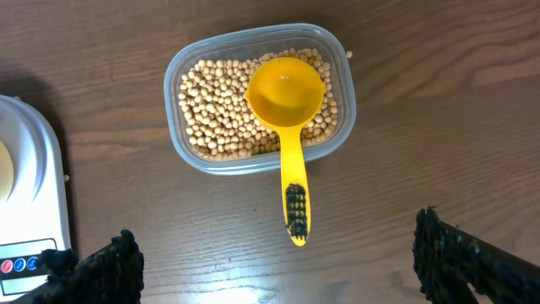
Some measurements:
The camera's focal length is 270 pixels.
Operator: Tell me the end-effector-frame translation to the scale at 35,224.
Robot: left by 24.5 cm, down by 11.7 cm, forward by 15.3 cm
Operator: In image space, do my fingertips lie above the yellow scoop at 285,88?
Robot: no
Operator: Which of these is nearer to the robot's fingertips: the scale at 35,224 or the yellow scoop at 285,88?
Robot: the yellow scoop
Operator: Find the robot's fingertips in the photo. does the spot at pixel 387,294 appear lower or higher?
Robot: lower
